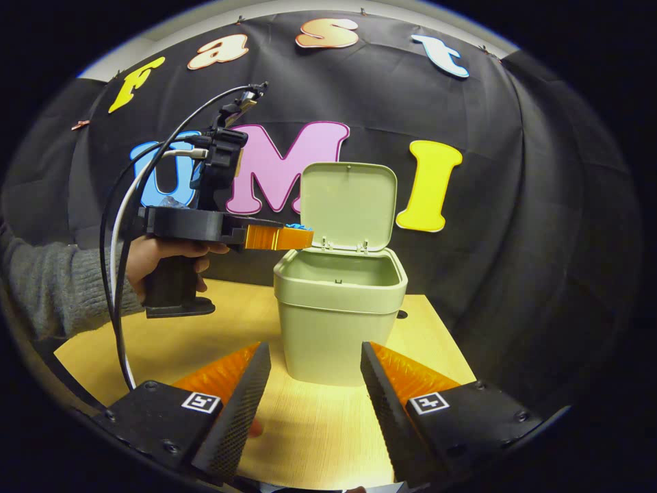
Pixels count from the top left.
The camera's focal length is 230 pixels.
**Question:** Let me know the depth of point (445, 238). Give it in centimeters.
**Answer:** ~63.0 cm

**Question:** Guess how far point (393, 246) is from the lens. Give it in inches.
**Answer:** ~25.7 in

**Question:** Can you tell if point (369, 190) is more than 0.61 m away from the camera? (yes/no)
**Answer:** No

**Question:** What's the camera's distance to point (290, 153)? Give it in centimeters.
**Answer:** ~52.9 cm

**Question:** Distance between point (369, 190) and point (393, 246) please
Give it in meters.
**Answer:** ~0.291 m

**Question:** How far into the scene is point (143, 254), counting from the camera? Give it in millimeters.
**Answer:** ~128 mm

